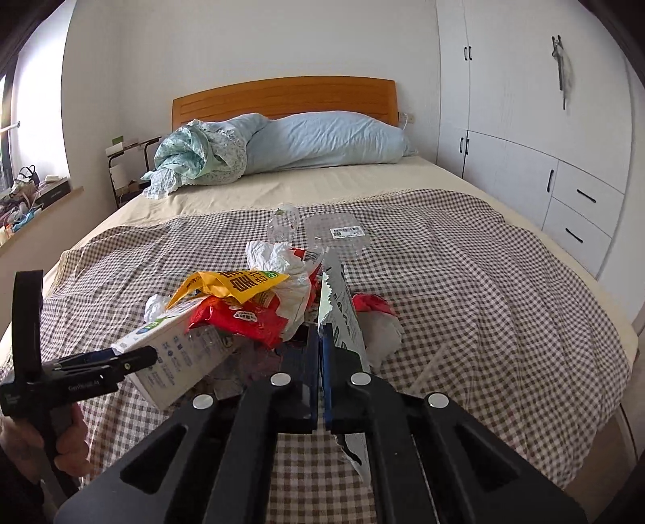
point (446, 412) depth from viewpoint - 0.062 m
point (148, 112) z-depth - 1.370 m
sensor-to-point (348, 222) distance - 0.482 m
